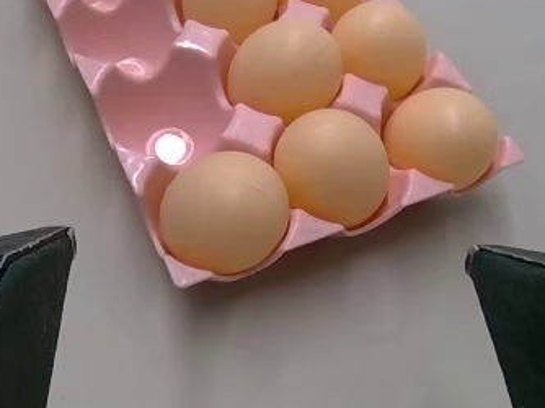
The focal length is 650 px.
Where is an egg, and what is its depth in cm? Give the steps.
Pixel: (224, 208)
Opposite edges: (163, 194), (286, 228)
Size in pixels = sqrt((286 - 163)^2 + (228 - 194)^2) = 128 px
Physical size: about 4.0 cm
Distance = focal length * physical size / size in pixels = 650 * 4.0 / 128 = 20.3 cm
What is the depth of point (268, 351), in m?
0.207
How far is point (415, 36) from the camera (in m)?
0.246
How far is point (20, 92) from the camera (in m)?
0.276
